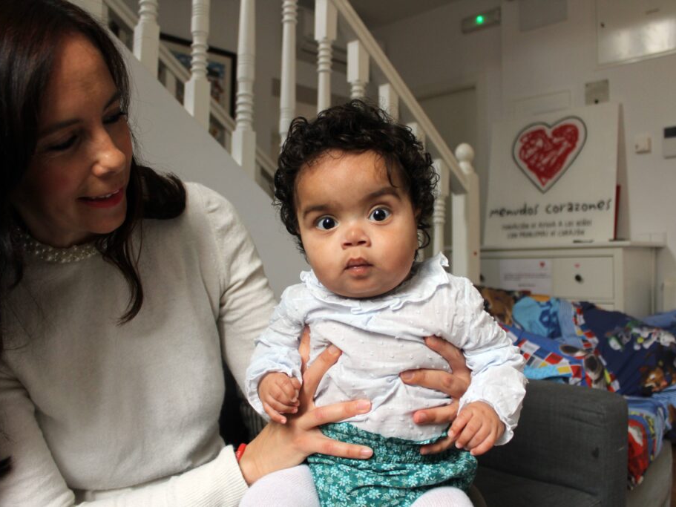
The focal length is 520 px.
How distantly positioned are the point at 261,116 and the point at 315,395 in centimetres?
357

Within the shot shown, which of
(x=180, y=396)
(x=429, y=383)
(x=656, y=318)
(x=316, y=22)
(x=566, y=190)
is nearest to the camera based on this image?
(x=429, y=383)

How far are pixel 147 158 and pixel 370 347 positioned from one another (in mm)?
1115

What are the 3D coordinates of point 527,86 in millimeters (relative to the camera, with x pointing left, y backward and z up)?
(-1405, -3904, 1240)

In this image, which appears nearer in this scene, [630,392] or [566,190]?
[630,392]

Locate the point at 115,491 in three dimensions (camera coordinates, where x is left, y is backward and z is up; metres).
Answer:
(0.37, -0.86, -0.39)

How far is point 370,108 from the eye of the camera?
2.99ft

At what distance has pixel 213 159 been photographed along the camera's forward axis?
5.93 ft

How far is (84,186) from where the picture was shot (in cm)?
72

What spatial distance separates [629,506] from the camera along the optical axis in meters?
1.72

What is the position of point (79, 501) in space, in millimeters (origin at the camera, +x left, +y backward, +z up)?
(424, -854, -405)

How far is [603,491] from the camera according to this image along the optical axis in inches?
48.9

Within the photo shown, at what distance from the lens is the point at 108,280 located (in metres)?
0.89

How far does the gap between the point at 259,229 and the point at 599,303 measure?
211 centimetres

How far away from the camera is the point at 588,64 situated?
142 inches

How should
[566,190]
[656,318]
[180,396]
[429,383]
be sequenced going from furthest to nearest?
[566,190] > [656,318] > [180,396] > [429,383]

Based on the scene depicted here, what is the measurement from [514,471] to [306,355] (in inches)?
35.0

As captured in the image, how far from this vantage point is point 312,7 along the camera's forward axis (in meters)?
4.35

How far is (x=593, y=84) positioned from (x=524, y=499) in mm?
3111

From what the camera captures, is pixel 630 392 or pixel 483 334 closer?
pixel 483 334

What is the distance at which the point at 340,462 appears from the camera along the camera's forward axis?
0.77 meters

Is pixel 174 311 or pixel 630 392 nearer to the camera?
pixel 174 311

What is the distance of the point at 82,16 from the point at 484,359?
30.1 inches
